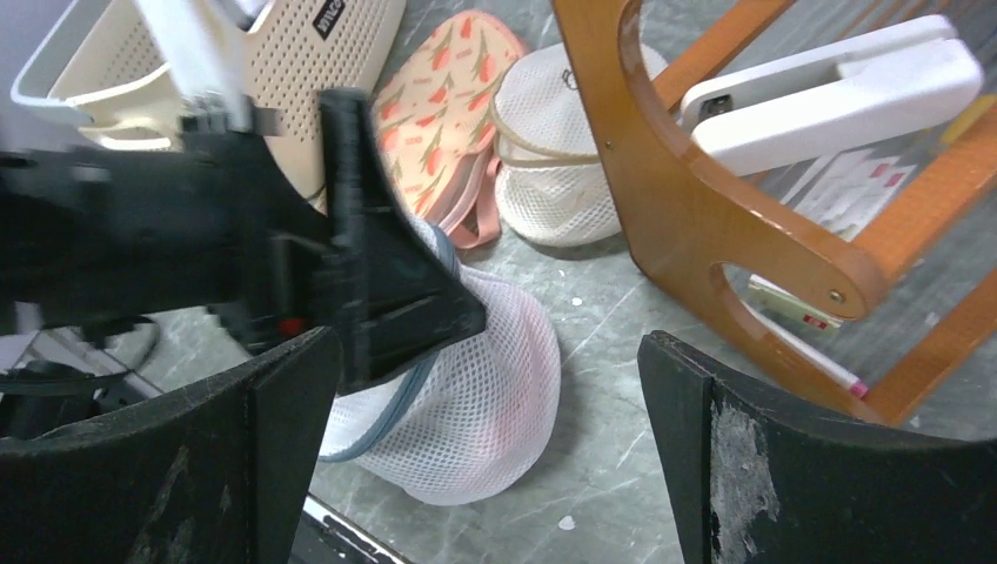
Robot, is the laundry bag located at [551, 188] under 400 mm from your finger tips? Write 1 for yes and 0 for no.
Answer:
1
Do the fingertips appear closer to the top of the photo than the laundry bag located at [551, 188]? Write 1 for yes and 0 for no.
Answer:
0
